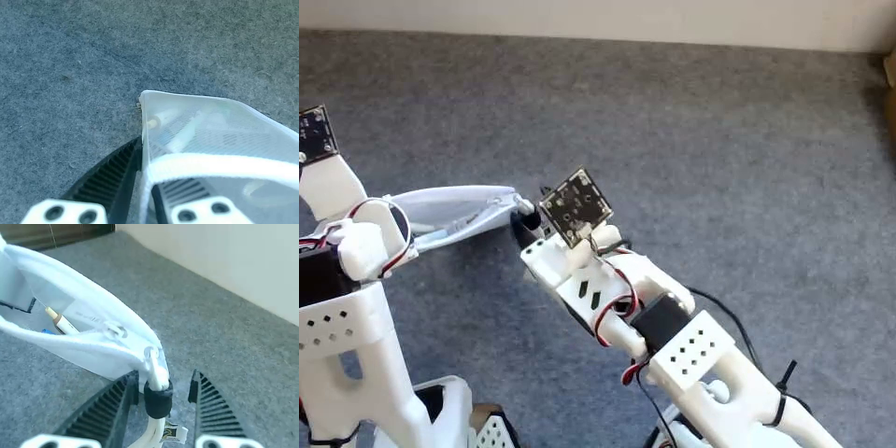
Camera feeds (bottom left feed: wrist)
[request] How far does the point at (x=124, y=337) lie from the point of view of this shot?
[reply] Approximately 5.1 inches.
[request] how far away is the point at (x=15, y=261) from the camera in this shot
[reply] About 4.9 inches from the camera.
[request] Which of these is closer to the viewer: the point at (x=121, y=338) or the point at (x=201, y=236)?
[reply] It's the point at (x=121, y=338).
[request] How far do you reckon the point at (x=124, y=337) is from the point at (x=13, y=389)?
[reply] Roughly 9.2 inches in a straight line.
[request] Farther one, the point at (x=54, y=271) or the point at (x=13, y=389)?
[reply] The more distant is the point at (x=13, y=389).
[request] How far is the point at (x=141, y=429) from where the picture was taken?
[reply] Roughly 9.8 inches from the viewpoint.
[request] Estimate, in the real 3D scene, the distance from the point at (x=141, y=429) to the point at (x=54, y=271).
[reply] Close to 7.9 inches.
